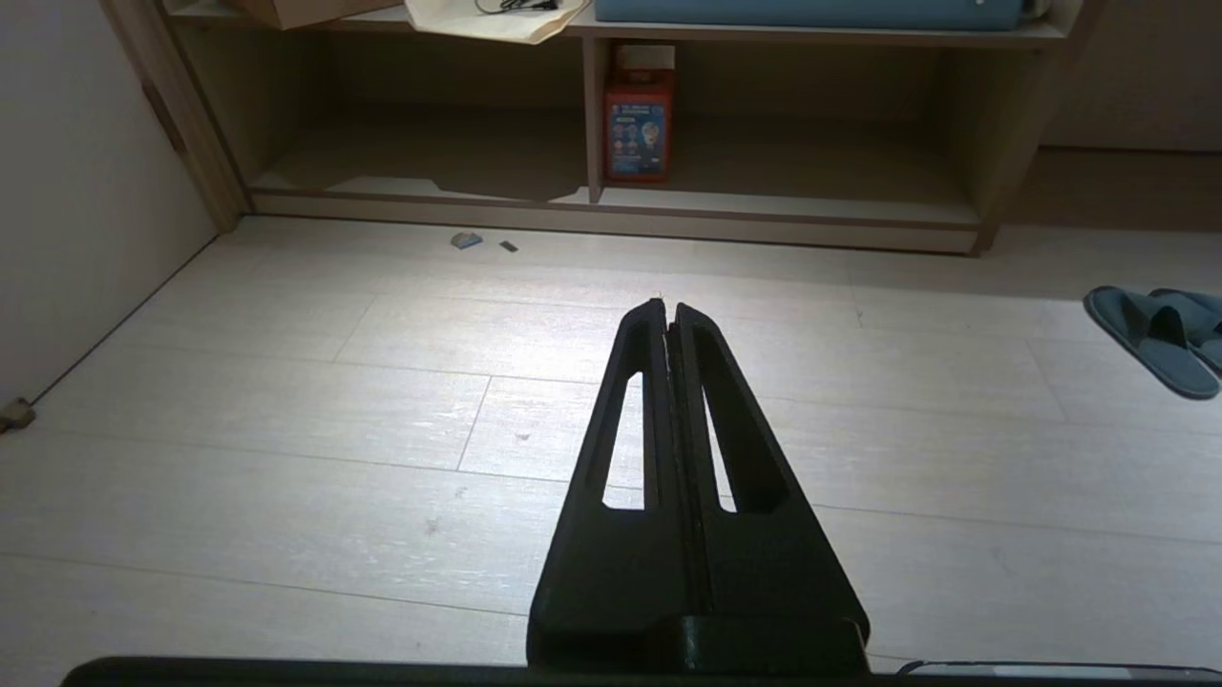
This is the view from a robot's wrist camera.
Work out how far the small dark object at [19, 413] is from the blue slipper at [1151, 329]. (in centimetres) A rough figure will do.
190 cm.
